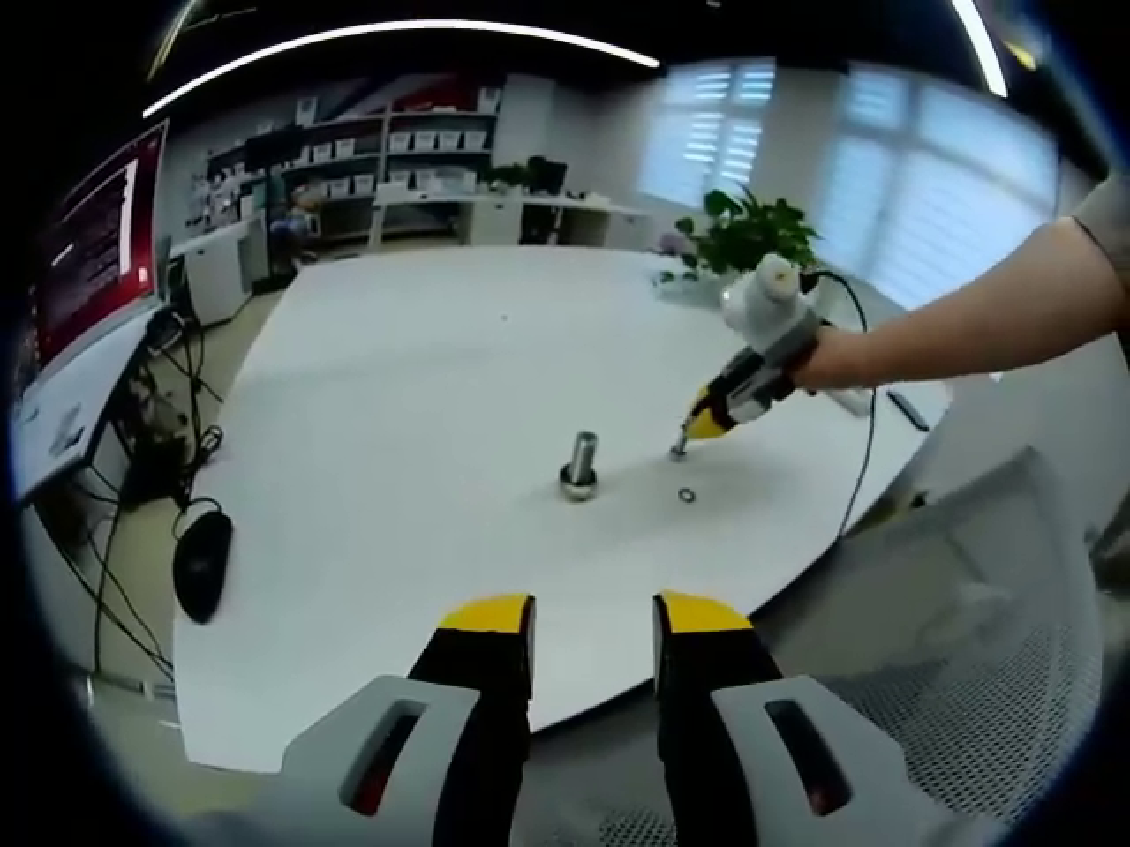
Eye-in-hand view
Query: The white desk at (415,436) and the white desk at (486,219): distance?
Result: Approximately 307.4 centimeters
